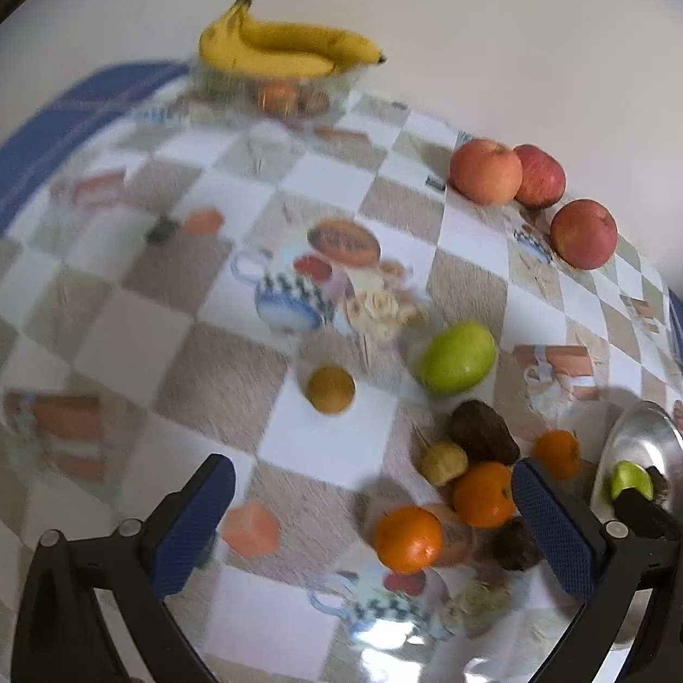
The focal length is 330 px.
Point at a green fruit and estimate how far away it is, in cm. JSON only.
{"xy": [460, 358], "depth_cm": 18.1}
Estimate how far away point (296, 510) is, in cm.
15.9
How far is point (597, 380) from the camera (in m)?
0.251
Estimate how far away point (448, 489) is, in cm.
18.6
